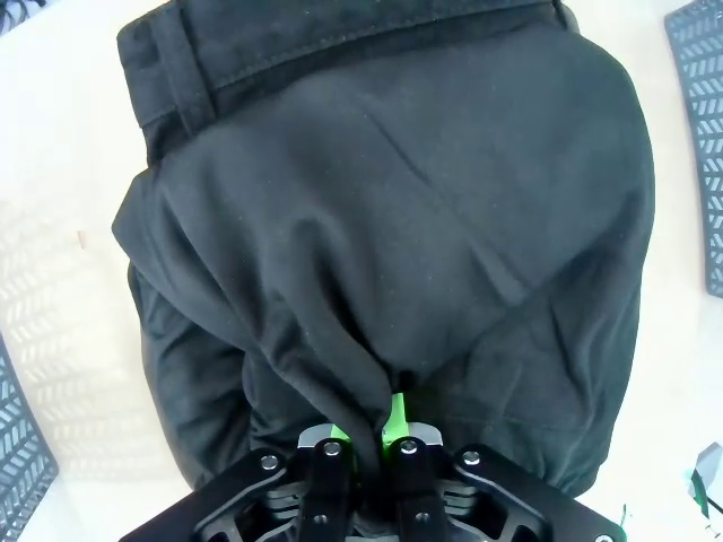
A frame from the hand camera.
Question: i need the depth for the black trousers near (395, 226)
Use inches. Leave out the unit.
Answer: 4.1

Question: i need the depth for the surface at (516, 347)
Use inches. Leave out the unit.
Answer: 4.7

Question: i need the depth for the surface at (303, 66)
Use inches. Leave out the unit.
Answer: 4.4

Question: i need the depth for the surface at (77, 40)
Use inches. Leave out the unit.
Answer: 8.0

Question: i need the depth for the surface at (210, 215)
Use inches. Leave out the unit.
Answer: 4.3

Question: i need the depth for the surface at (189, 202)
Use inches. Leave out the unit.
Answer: 4.3

